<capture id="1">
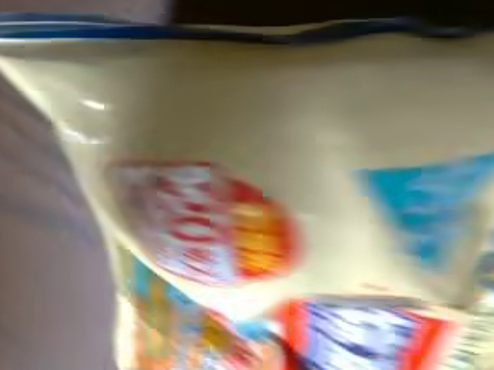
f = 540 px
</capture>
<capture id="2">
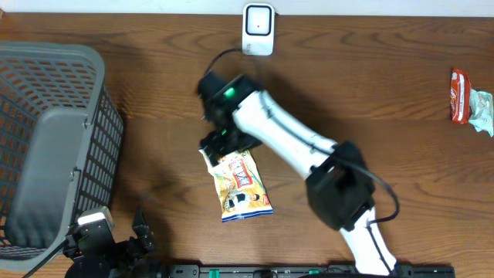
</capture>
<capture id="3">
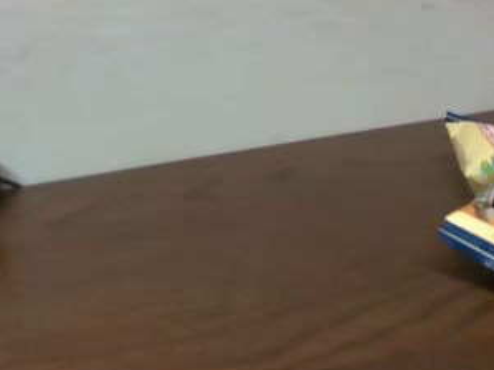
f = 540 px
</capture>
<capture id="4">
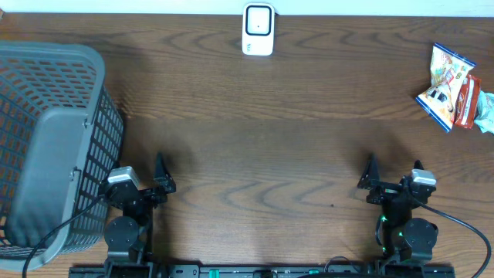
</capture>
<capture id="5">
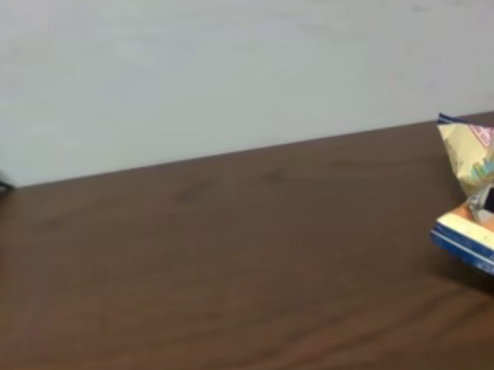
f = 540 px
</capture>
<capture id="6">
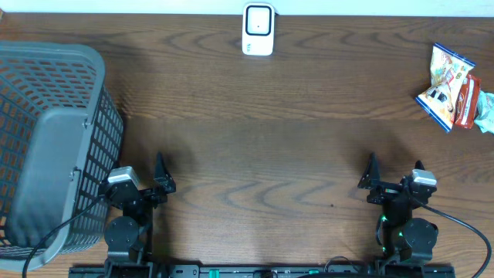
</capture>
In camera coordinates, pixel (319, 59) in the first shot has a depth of one hundred fifteen millimetres.
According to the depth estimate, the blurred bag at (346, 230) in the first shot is one hundred twenty-seven millimetres from the camera.
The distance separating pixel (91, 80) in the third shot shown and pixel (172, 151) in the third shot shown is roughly one hundred fourteen millimetres.
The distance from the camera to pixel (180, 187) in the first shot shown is one hundred twenty-six millimetres.
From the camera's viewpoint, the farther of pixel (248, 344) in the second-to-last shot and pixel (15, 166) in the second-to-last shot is pixel (15, 166) in the second-to-last shot.
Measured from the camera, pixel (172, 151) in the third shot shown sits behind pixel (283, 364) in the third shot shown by two hundred ninety-four millimetres.
